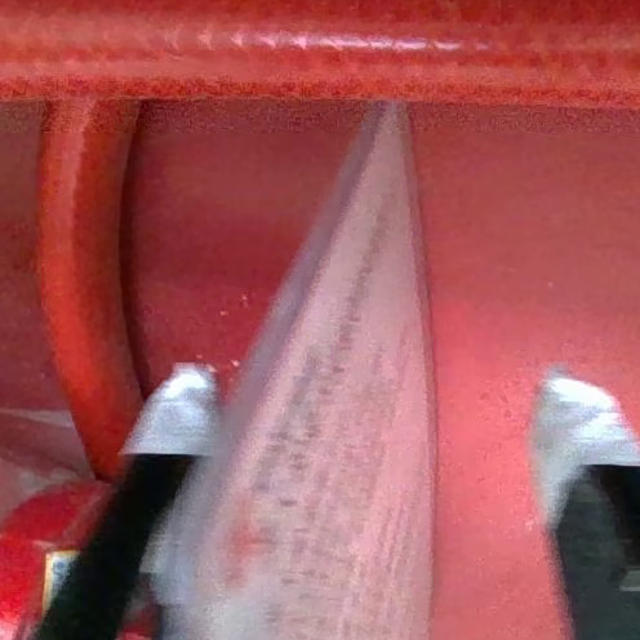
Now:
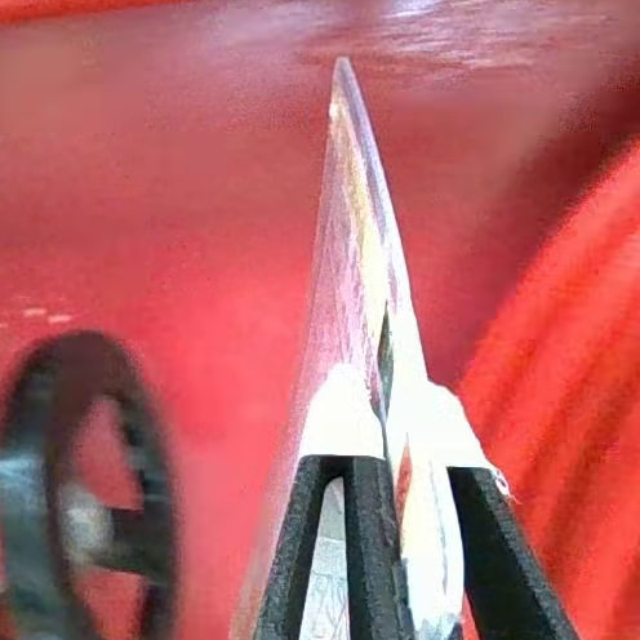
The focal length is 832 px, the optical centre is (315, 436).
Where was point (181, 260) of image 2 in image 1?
[502, 342]
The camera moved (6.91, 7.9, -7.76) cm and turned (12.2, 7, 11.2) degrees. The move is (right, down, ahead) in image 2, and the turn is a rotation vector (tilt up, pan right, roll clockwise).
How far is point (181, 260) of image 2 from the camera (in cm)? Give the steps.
In image 1: (502, 342)
Lens distortion: small
Without the rotation = (502, 342) rotated by (-12.2, -7, -11.2) degrees = (393, 495)
Parallax in y = 495 - 260 = 235 px
Pixels from centre = 495 - 436 = 59 px
Depth = (focal length * move down - pixels from centre * move ahead) / parallax = (832 * 7.9 - 59 * (-7.76)) / 235 = (6572.8 - (-457.84)) / 235 = 7030.64 / 235 = 29.9 cm
